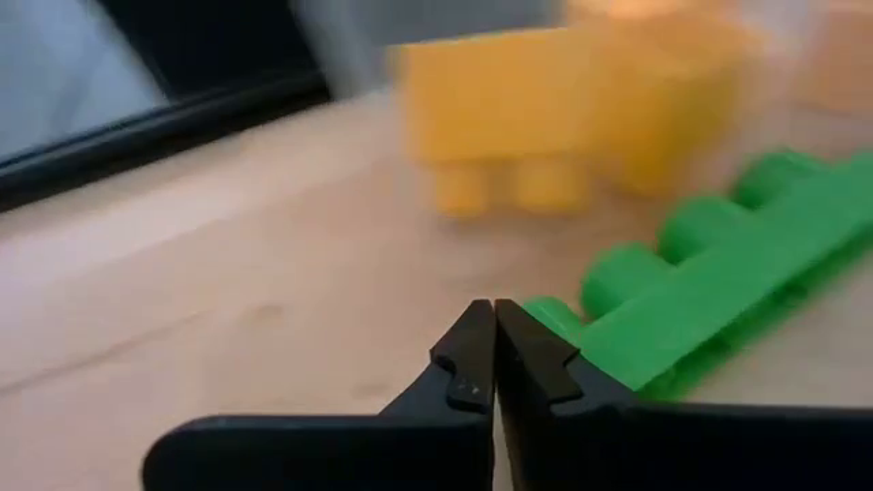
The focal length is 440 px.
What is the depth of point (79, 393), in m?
0.16
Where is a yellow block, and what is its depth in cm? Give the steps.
Position in the image: (489, 86)
Edges: (485, 36), (500, 159)
Size in the image = √((500 - 485)² + (159 - 36)²) = 124 px
Actual size ≈ 4.0 cm
Depth = focal length · actual size / size in the image = 440 · 4.0 / 124 = 14.2 cm
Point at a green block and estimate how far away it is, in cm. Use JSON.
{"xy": [679, 304], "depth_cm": 11.6}
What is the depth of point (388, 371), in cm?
14.9
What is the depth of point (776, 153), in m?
0.15
